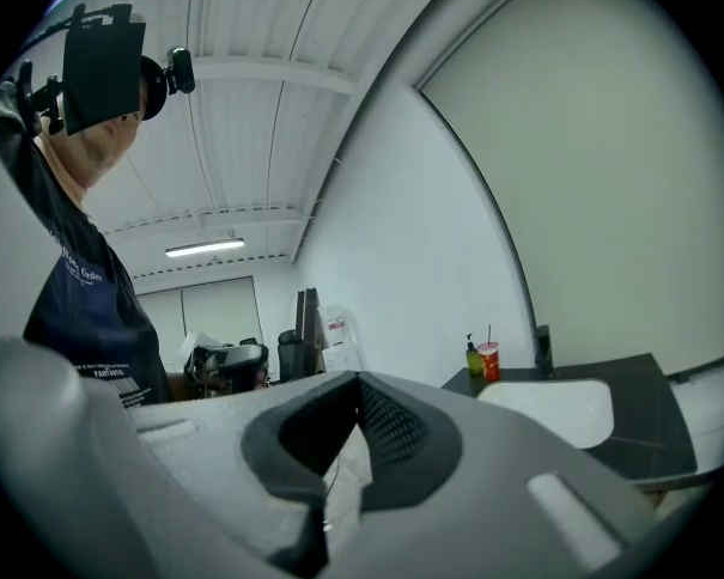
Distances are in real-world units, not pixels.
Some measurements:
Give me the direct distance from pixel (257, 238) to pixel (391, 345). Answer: roughly 298.3 cm
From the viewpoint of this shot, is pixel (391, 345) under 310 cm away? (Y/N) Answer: Y
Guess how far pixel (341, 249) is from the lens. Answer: roughly 187.7 cm
